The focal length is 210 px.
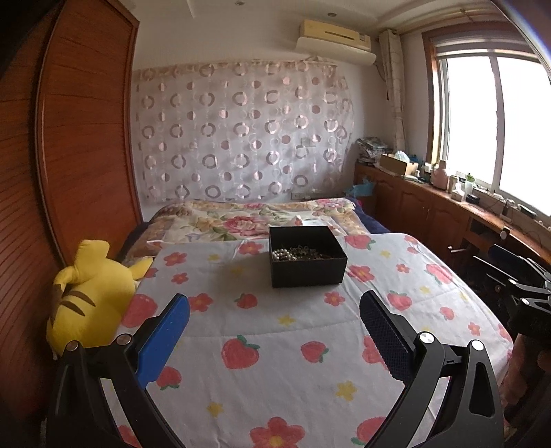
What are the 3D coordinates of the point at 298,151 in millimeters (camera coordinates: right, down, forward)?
(234, -851, 2049)

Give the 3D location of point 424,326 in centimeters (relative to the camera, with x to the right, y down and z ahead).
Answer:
(23.8, 14.6, 25.2)

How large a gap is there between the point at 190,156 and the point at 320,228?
1870mm

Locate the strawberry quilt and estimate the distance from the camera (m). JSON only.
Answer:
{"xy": [276, 362], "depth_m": 0.226}

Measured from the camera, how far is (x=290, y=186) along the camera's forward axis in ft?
7.246

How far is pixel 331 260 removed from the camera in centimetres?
33.1

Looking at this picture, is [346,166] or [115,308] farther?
[346,166]

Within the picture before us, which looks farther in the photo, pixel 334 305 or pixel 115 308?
pixel 115 308

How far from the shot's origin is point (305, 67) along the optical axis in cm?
164.2

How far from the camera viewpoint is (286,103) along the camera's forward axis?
5.909 feet

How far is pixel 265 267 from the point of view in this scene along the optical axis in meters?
0.404

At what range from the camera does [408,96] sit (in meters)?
1.540

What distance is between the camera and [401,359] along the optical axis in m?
0.061

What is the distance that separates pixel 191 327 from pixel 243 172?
1.953 meters

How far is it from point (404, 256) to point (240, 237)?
2.581 ft

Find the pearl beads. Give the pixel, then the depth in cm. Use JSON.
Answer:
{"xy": [284, 254], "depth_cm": 40.7}

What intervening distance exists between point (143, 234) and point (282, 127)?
161.5 cm

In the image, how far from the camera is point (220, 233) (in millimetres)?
1085

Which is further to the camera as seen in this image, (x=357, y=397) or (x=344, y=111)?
(x=344, y=111)
